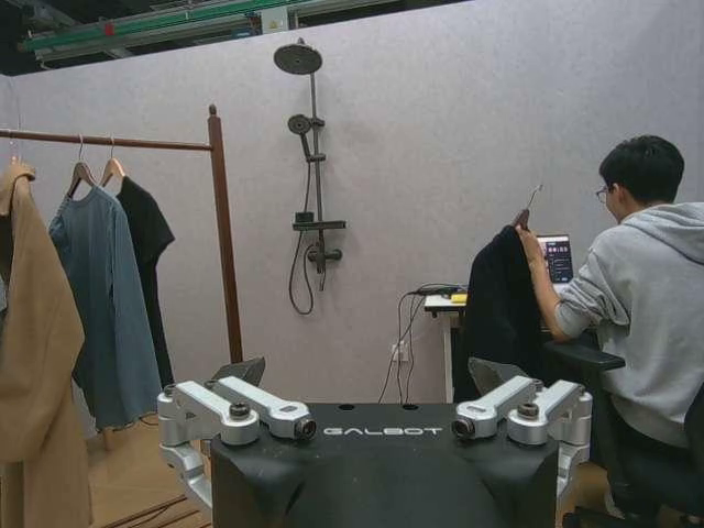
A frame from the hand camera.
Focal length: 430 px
Q1. Where in the image can you see any garment?
A1. column 499, row 312

Q2. Out of the surface at column 20, row 246 and the surface at column 611, row 161, which one is the farther away?
A2. the surface at column 611, row 161

